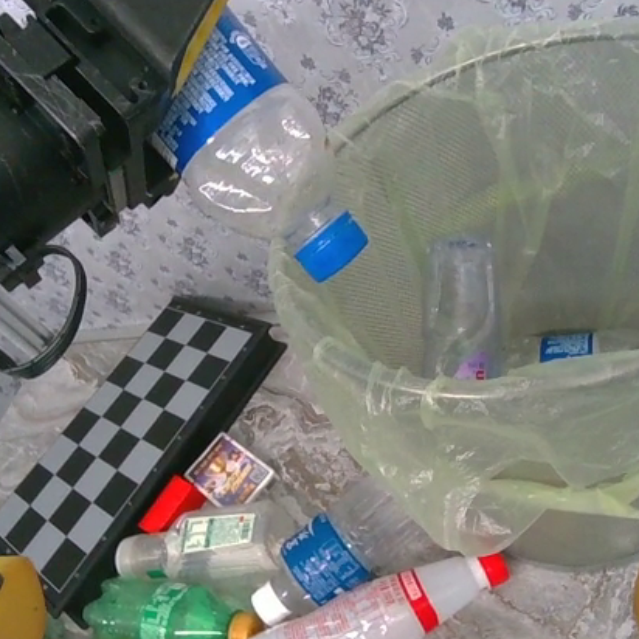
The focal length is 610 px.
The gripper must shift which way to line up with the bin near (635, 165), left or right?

right

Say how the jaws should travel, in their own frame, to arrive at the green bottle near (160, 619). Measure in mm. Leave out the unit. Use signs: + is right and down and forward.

[-138, 327, 276]

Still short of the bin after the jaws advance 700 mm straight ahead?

No.

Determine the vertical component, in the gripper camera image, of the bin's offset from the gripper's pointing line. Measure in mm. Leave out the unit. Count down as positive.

-16

